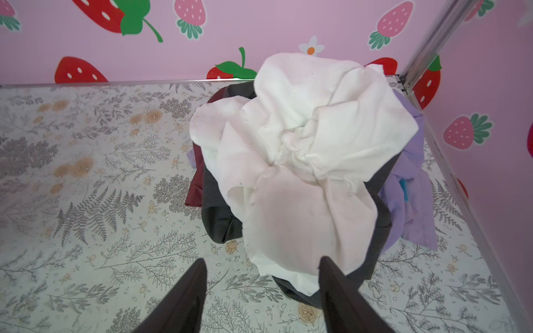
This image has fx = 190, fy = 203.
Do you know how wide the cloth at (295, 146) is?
21.1cm.
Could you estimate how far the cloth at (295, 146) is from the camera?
19.5cm.
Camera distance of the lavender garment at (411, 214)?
30.7cm.
